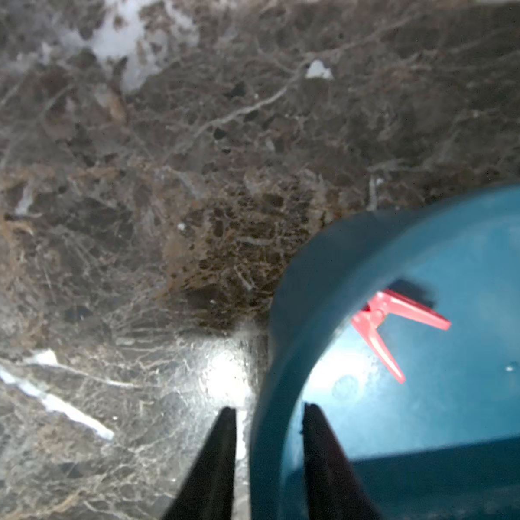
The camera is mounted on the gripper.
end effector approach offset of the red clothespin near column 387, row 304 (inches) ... 1.1
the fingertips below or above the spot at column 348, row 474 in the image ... above
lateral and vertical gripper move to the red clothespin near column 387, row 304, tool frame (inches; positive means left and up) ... -1.8, 0.9
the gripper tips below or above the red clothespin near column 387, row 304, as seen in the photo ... below
